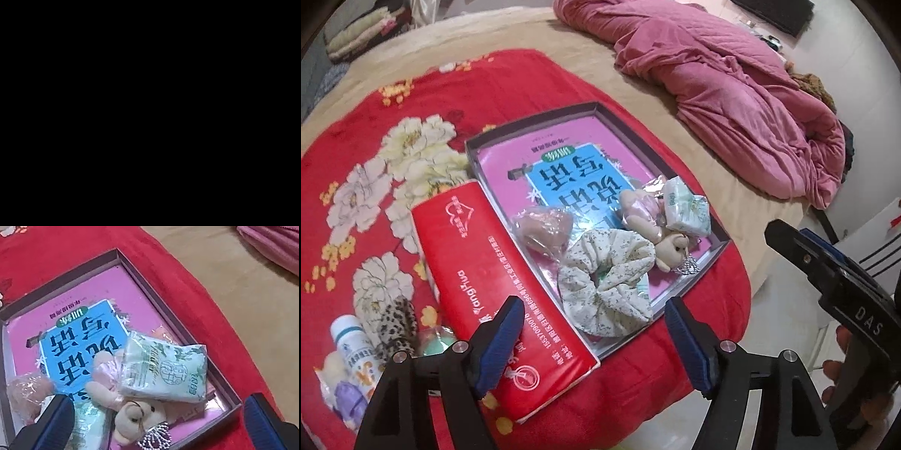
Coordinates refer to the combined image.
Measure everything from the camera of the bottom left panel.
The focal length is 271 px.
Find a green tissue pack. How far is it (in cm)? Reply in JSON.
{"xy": [164, 372], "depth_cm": 22.9}
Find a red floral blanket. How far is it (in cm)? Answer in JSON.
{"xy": [84, 228], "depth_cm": 54.4}
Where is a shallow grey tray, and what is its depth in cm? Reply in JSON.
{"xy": [164, 305], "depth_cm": 32.1}
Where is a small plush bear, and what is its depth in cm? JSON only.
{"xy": [135, 419], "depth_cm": 22.8}
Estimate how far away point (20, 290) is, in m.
0.455
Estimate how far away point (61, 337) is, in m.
0.355
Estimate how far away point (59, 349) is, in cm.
34.2
